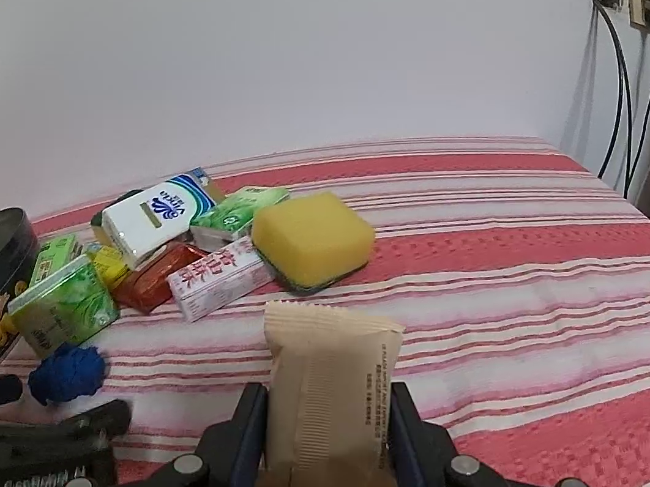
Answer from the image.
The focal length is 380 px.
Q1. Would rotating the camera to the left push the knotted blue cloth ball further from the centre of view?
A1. no

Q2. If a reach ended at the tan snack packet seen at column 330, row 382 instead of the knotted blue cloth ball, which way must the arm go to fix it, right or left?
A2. left

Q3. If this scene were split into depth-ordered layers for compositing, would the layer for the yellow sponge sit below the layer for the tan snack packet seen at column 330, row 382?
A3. yes

